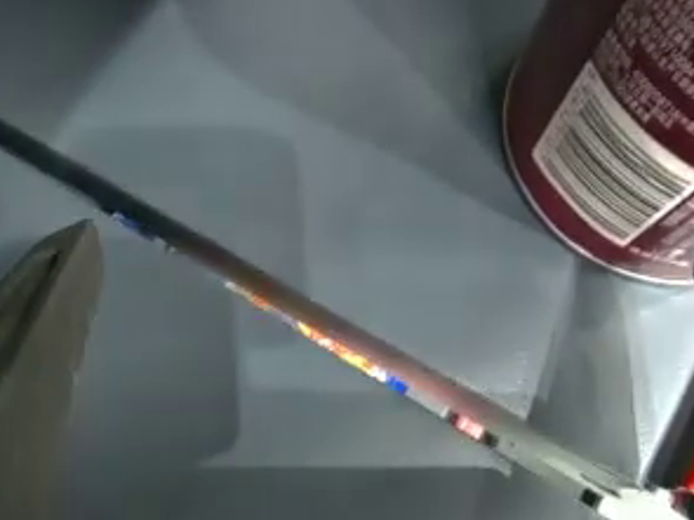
(1) Tell me the distance between the camera and the spot at (19,342). Reply in plain English.
Solution: The z-distance from the camera to the spot at (19,342) is 9.6 cm.
(2) Along the optical axis, what's the offset from the spot at (617,189) to the spot at (539,342)? Reply in plain English.
Solution: The spot at (539,342) is farther from the camera than the spot at (617,189) by 2.2 cm.
(3) Q: distance between the spot at (525,57) and the spot at (539,342)? Reply in plain English.
Solution: From the spot at (525,57) to the spot at (539,342) it is 5.5 cm.
(4) Given 30 cm, is the spot at (525,57) nearer the camera than that?
Solution: yes
(5) Judging from the image, how far is the spot at (617,189) from the spot at (685,382)? Reply in plain English.
Solution: Taking depth into account, the spot at (617,189) and the spot at (685,382) are 4.6 cm apart.
(6) Depth estimate for the spot at (685,382), please. Reply in plain English.
Solution: As far as I can tell, the spot at (685,382) is 15.0 cm from the camera.
(7) What is the direct line distance between the spot at (662,274) and the spot at (19,342)? Reply in plain English.
Solution: The segment joining the spot at (662,274) and the spot at (19,342) has a length of 11.5 cm.
(8) How much distance separates the camera from the spot at (438,128)? Reply in plain English.
Solution: The spot at (438,128) has a depth from the camera of 16.7 cm.
